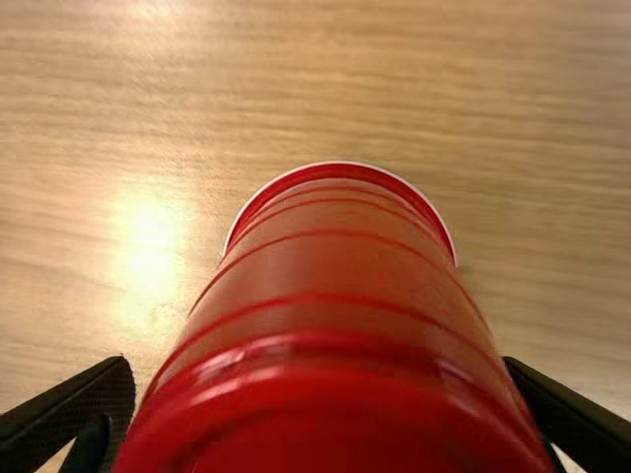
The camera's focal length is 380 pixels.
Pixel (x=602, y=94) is 0mm above the work surface.
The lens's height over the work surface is 153mm.
